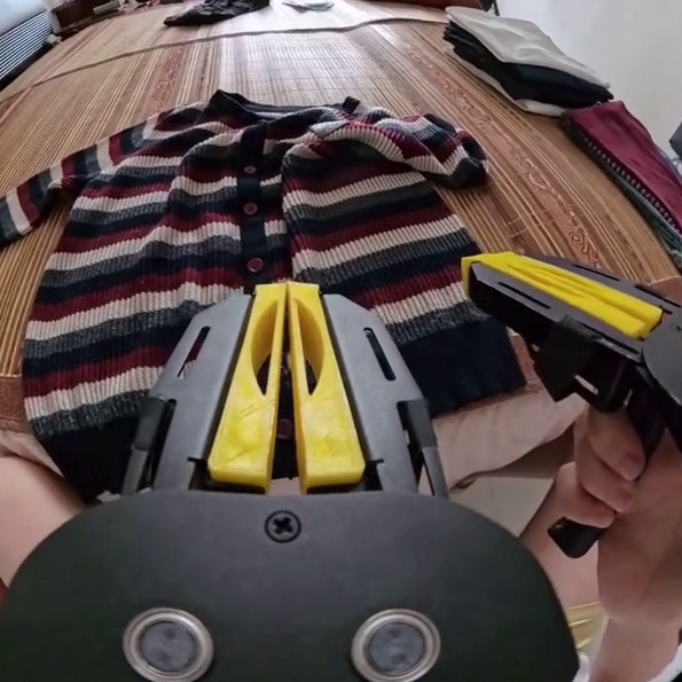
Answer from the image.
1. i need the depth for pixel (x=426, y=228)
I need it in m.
0.473
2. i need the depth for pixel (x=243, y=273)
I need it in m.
0.416
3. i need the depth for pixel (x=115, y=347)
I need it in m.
0.341
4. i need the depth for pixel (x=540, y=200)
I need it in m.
0.512
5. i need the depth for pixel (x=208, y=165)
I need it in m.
0.464
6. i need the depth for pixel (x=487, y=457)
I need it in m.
0.430
